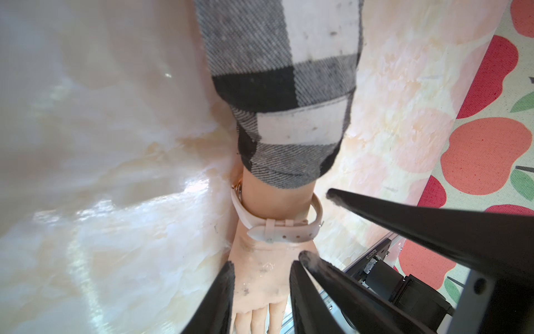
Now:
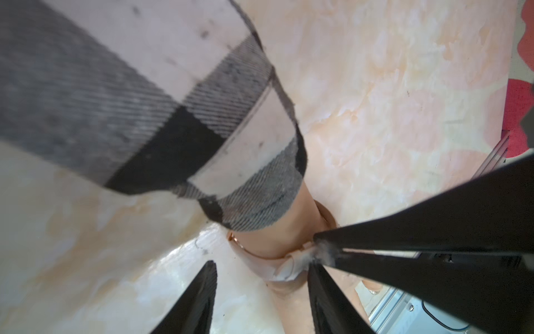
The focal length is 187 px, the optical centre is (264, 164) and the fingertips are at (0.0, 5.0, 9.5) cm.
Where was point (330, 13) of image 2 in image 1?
[382, 74]
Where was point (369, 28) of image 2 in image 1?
[392, 96]
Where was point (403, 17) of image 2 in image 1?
[407, 100]
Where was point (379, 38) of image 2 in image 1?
[393, 105]
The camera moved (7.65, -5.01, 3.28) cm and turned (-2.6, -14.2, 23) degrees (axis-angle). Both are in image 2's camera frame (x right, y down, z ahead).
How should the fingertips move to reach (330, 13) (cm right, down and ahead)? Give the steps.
Same point in image 1: (382, 74)
Lens distortion: small
Corrected for the turn = (382, 74) rotated by (2.6, 14.2, -23) degrees = (402, -14)
Shift in x = 402 - 330 = 72 px
Pixels from centre = 402 - 264 = 138 px
Depth = (focal length · move right - pixels from centre · move ahead) / shift = (187 · 7.65 - 138 · 3.28) / 72 = (1430.55 - 452.64) / 72 = 977.91 / 72 = 13.6 cm
Right of the camera ≈ 4.8 cm
Down from the camera ≈ -10.3 cm
From the fingertips = (right, down, depth) - fingertips = (4.8, -10.3, 13.6) - (0.0, 5.0, 9.5) = (4.8, -15.3, 4.1) cm
If I closed now, would that point be between the fingertips? no
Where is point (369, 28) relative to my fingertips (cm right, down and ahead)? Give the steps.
Same point in image 1: (392, 96)
Lens distortion: small
Corrected for the turn = (392, 96) rotated by (2.6, 14.2, -23) degrees = (427, 3)
Shift in x = 427 - 369 = 58 px
Pixels from centre = 427 - 264 = 163 px
Depth = (focal length · move right - pixels from centre · move ahead) / shift = (187 · 7.65 - 163 · 3.28) / 58 = (1430.55 - 534.64) / 58 = 895.91 / 58 = 15.4 cm
Right of the camera ≈ 8.7 cm
Down from the camera ≈ -10.5 cm
From the fingertips = (right, down, depth) - fingertips = (8.7, -10.5, 15.4) - (0.0, 5.0, 9.5) = (8.7, -15.5, 5.9) cm
If I closed now, would that point be between the fingertips? no
